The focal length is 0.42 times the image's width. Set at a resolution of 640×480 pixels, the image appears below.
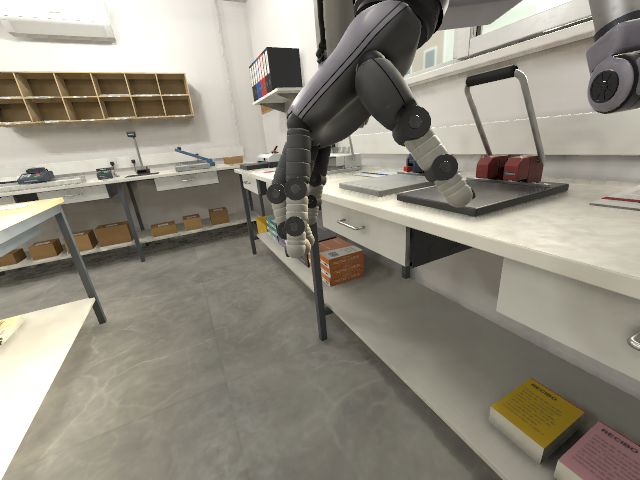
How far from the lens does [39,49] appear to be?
2.653 m

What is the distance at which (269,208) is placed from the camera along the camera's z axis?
4.062 meters

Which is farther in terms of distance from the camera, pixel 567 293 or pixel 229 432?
pixel 229 432

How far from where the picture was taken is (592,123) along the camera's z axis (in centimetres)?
82.9

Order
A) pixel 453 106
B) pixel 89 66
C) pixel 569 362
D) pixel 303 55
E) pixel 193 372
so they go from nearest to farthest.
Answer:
pixel 569 362, pixel 453 106, pixel 193 372, pixel 303 55, pixel 89 66

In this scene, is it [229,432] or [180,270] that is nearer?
[229,432]

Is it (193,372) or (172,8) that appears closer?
(193,372)

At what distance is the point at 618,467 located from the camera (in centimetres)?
66.0

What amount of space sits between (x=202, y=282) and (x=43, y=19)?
8.914 ft

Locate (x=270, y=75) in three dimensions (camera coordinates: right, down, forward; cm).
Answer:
(-40.7, -135.1, 232.0)

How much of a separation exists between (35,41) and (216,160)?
1.843 metres

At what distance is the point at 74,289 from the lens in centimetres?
245.0

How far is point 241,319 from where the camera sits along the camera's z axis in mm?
1809

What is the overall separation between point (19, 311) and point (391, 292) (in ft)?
9.105

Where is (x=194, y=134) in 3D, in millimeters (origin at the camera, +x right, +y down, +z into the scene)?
(-1511, -1270, 3400)

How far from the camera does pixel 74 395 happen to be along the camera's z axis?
4.393 ft

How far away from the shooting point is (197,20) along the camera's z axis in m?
3.124

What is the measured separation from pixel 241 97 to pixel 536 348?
3744 mm

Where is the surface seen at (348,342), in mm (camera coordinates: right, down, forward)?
(153, 552, 1521)

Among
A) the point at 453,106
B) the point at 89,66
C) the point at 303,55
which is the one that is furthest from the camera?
the point at 89,66

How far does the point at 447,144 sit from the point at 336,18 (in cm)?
115.9

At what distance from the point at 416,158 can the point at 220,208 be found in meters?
3.467

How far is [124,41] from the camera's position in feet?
9.521
